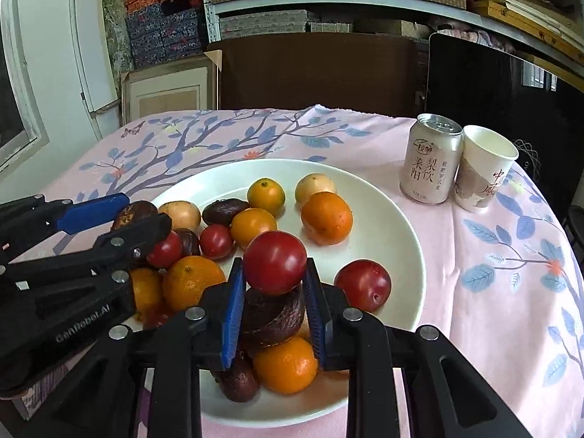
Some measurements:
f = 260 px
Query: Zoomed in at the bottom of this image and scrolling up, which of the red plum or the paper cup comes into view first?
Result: the red plum
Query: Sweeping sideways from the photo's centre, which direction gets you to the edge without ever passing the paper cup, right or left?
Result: left
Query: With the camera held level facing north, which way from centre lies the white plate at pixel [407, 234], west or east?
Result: east
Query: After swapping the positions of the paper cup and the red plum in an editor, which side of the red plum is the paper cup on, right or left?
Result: left
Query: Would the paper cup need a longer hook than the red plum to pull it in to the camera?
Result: yes
